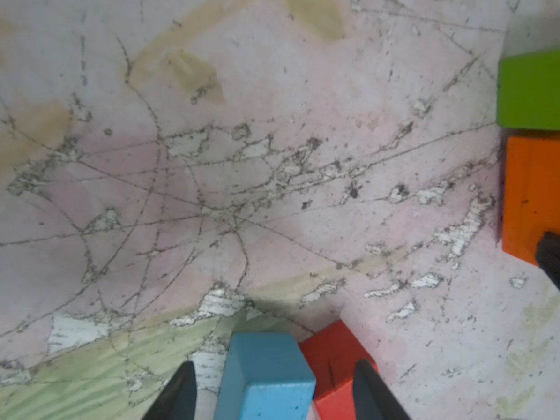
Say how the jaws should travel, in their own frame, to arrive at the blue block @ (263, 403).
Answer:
left: 0.2 inches, down: 1.0 inches, forward: 0.4 inches
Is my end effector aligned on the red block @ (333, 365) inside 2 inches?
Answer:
yes
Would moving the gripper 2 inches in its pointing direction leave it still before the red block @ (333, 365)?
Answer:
no
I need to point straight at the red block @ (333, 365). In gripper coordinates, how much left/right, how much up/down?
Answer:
right: 0.9 inches, down: 1.1 inches
